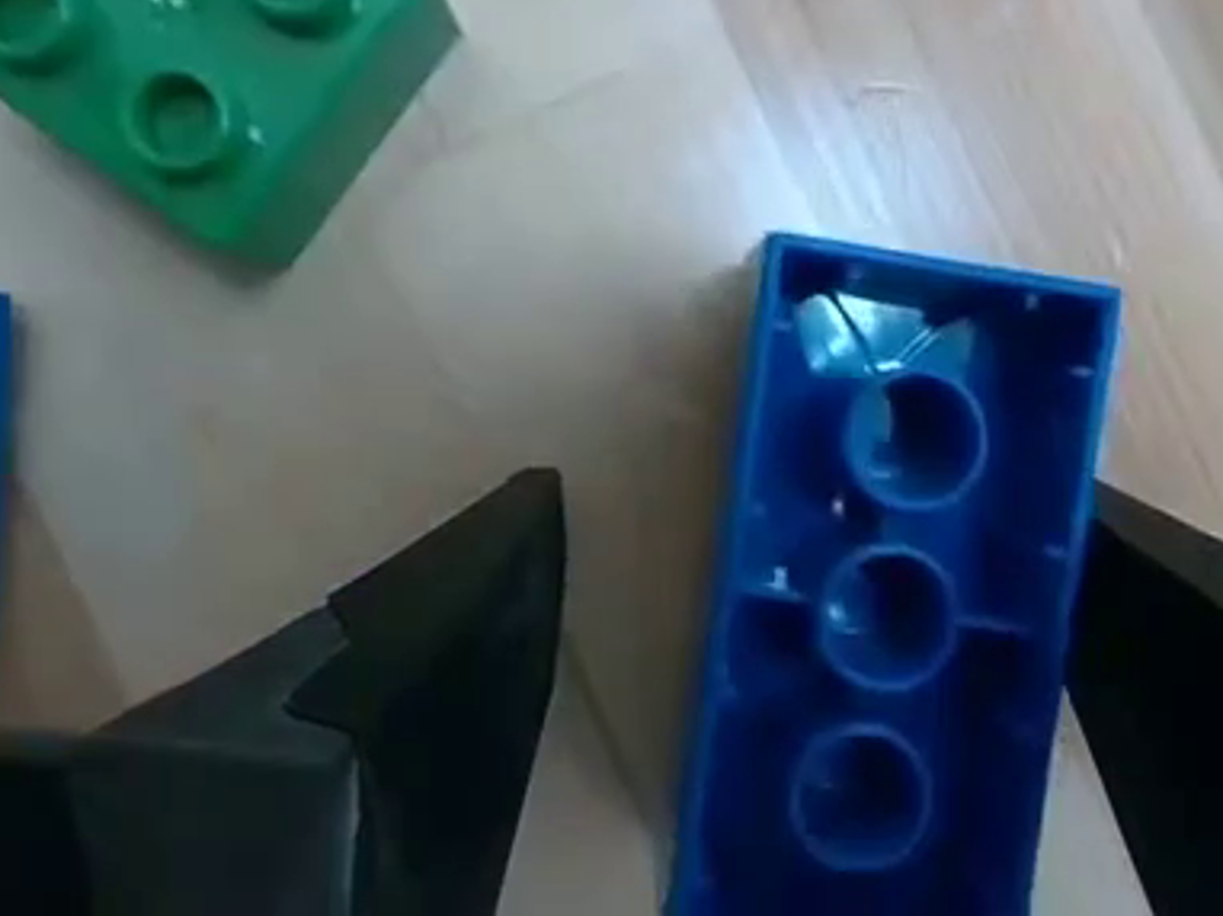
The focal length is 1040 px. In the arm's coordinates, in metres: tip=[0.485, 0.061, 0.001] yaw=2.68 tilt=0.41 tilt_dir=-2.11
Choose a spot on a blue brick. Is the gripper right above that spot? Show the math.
Blue brick: at (894, 565)
Spot straight below the gripper: (801, 521)
Error right in the picture: about 0.004 m
Error up in the picture: about -0.001 m
Picture right, in the arm's axes = (cos(yaw), sin(yaw)) = (cos(2.68), sin(2.68)) = (-0.895, 0.445)
Picture up, in the arm's axes = (-sin(yaw), cos(yaw)) = (-0.445, -0.895)
Move = error right * picture right + error up * picture up = 0.004 * (-0.895, 0.445) + (-0.001) * (-0.445, -0.895) = (-0.003, 0.003) m
Target = tip + move = (0.485, 0.061) + (-0.003, 0.003) = (0.482, 0.064) m
Distance to move = sqrt((-0.003)^2 + 0.003^2) = 0.004 m
Lined up (within 0.02 m)? 0.004 < 0.02, so yes
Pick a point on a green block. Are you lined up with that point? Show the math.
Green block: at (190, 14)
Spot straight below the gripper: (801, 521)
Error right in the picture: about -0.054 m
Error up in the picture: about 0.043 m
Picture right, in the arm's axes = (cos(yaw), sin(yaw)) = (cos(2.68), sin(2.68)) = (-0.895, 0.445)
Picture up, in the arm's axes = (-sin(yaw), cos(yaw)) = (-0.445, -0.895)
Move = error right * picture right + error up * picture up = -0.054 * (-0.895, 0.445) + 0.043 * (-0.445, -0.895) = (0.029, -0.063) m
Target = tip + move = (0.485, 0.061) + (0.029, -0.063) = (0.514, -0.002) m
Distance to move = sqrt(0.029^2 + (-0.063)^2) = 0.069 m
Lined up (within 0.02 m)? 0.069 >= 0.02, so no
